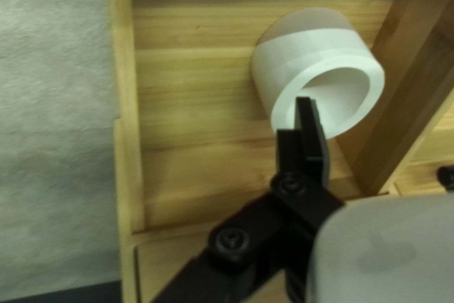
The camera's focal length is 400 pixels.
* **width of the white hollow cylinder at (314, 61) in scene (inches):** 2.4
